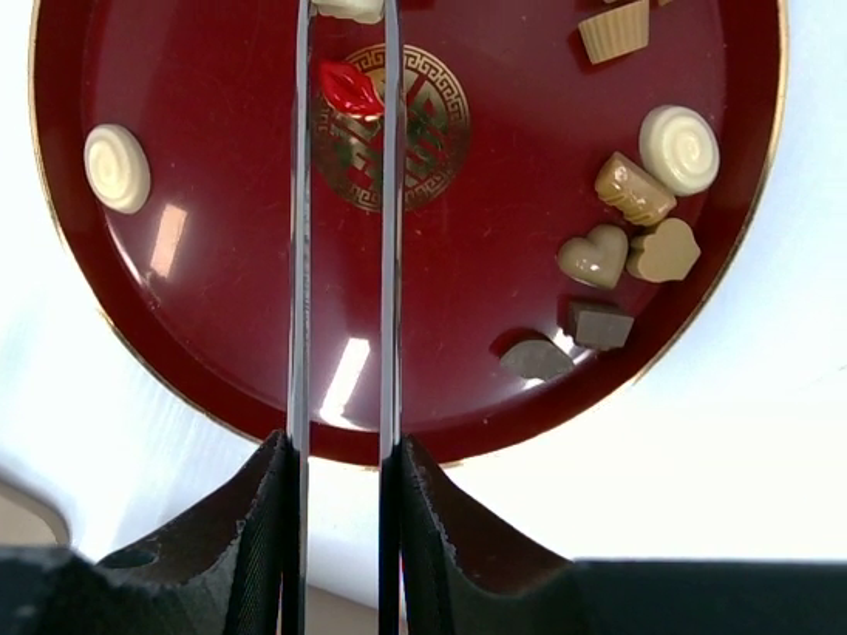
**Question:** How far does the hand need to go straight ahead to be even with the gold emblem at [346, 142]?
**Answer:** approximately 16.4 cm

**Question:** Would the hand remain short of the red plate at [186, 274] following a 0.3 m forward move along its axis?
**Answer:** no

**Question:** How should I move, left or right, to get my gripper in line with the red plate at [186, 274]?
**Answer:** left

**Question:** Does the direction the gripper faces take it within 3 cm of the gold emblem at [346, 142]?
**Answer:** yes

